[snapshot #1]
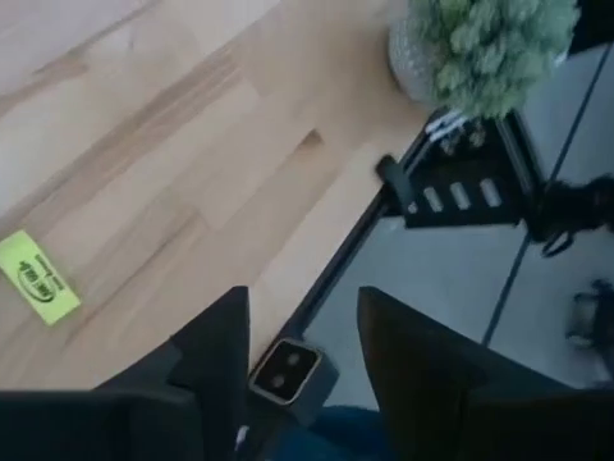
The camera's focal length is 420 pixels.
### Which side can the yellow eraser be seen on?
Left

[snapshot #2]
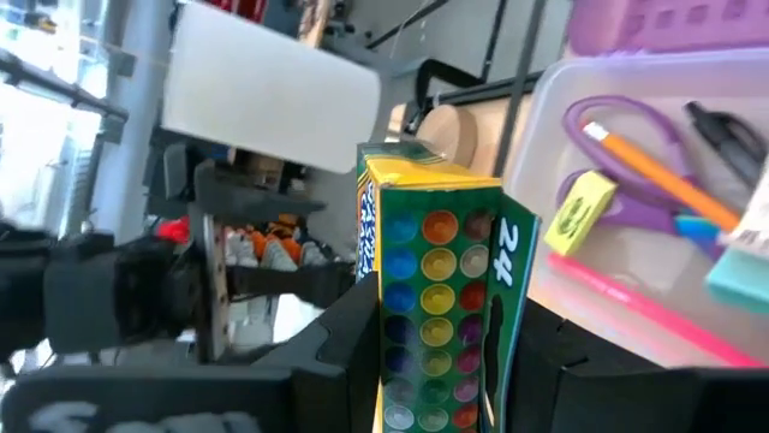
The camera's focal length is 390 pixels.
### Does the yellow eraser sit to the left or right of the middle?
Right

